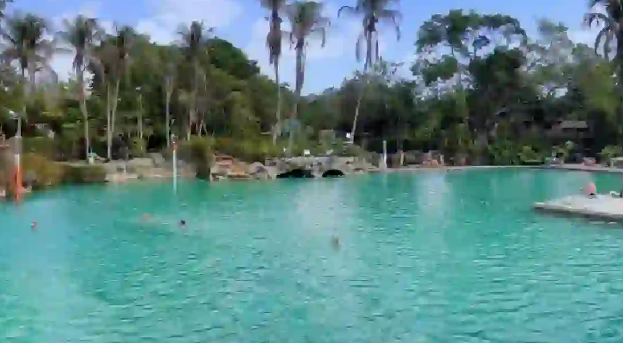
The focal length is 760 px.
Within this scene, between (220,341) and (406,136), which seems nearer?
(220,341)

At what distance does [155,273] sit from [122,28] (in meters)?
30.5

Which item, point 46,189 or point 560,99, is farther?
point 560,99

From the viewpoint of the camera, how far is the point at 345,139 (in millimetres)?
50874

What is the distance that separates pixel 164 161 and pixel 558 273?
29.4 m

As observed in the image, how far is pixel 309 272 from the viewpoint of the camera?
13163 mm

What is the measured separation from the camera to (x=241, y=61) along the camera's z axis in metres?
55.7

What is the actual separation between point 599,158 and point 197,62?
83.2ft

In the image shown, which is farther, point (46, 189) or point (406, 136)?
point (406, 136)

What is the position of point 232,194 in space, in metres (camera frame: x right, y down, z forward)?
(-3.03, 0.89, 29.11)

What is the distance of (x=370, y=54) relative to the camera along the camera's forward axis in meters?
48.1

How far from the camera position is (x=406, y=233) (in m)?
17.8

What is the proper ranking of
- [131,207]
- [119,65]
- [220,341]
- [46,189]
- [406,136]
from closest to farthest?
[220,341] → [131,207] → [46,189] → [119,65] → [406,136]

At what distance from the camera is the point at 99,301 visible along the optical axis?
11173 mm

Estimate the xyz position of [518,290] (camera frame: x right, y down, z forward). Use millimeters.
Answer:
(3121, 1799, 11370)

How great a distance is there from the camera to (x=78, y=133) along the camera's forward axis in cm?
4337

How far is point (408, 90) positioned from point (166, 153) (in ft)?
63.2

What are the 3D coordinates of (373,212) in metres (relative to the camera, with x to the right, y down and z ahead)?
(1.82, 1.22, 22.31)

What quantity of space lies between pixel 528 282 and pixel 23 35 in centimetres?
3712

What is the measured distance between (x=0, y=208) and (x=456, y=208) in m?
14.3

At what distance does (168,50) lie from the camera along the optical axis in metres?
45.9

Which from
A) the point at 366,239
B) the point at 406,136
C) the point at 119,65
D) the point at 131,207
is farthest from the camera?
the point at 406,136

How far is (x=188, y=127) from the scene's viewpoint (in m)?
45.6
